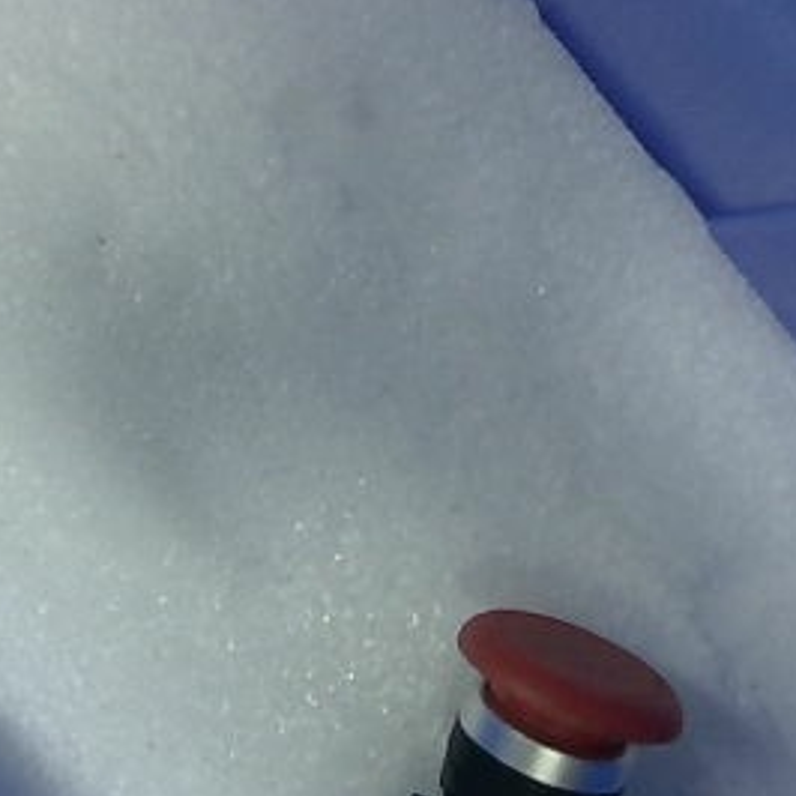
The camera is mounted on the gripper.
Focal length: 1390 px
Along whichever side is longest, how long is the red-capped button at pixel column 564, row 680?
3.7 centimetres or so.
